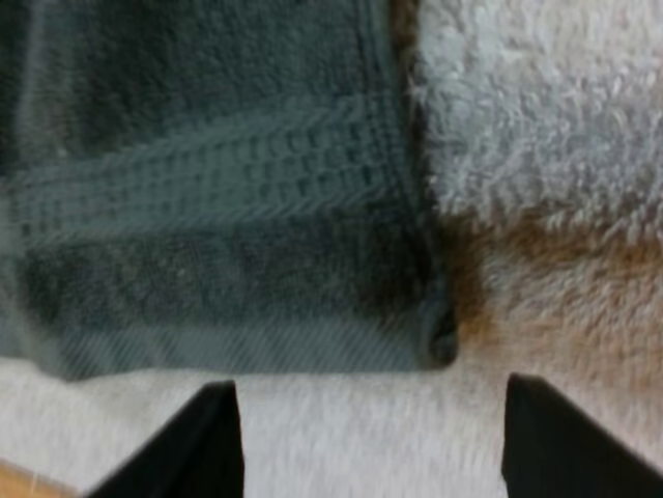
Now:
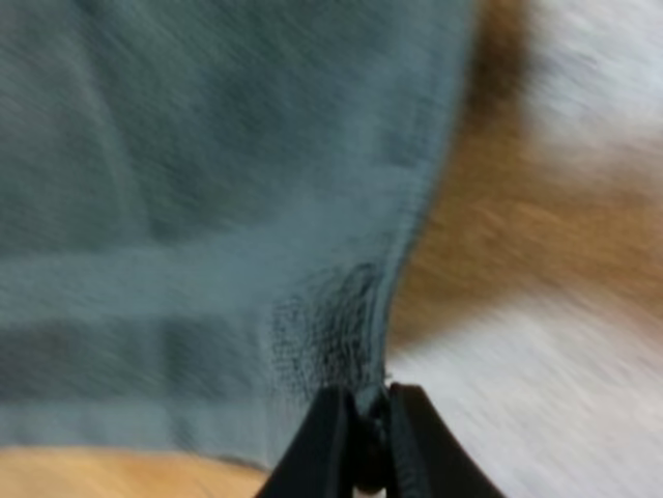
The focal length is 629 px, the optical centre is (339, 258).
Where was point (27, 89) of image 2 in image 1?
out of view
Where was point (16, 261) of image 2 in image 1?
out of view
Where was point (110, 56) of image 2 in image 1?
out of view
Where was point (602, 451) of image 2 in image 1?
out of view
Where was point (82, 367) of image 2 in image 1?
out of view
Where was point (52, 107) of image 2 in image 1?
out of view
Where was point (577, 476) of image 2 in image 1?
out of view
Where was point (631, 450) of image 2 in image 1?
out of view
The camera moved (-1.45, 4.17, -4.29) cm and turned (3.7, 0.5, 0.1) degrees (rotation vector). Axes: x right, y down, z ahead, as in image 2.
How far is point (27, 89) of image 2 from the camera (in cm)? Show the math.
In image 1: out of view, so can't triangulate
Depth ≈ 18.5 cm
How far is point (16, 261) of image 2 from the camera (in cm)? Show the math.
In image 1: out of view, so can't triangulate
Depth ≈ 21.1 cm
